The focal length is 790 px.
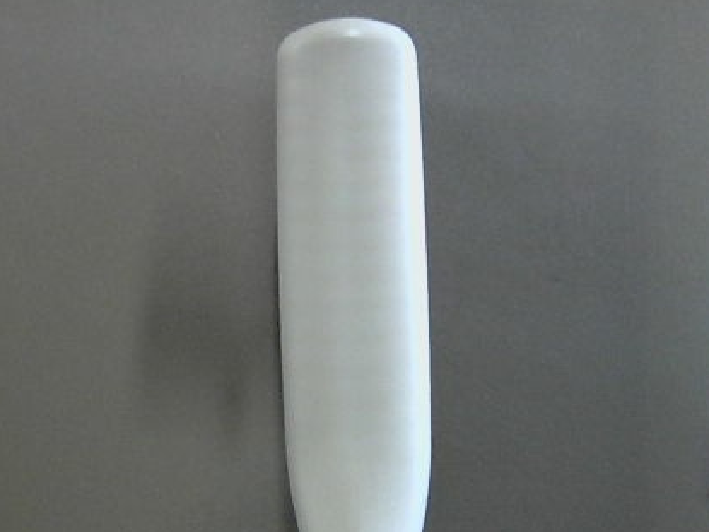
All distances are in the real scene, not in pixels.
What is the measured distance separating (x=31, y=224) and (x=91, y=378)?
0.188 feet

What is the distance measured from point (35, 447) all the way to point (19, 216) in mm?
79

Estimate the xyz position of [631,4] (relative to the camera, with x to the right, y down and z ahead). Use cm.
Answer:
(9.3, -8.8, 27.1)

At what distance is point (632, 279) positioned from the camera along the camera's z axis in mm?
265

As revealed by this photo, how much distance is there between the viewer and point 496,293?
26.6 centimetres

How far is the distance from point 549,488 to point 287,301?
0.345 feet

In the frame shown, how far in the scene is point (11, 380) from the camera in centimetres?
26.6

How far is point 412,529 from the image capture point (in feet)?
0.803

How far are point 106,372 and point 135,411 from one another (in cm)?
1.7

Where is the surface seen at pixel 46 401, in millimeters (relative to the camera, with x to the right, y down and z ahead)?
(-105, 46, 266)

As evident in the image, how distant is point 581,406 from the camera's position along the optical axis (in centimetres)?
26.2

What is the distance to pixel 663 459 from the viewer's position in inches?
10.26

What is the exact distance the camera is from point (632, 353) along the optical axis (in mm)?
263

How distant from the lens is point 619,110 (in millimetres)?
269

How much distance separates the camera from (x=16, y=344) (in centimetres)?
26.7

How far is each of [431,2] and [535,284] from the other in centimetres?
10.2

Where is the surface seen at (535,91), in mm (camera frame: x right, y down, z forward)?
(61, -59, 270)

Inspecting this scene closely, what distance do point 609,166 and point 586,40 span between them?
0.143 ft
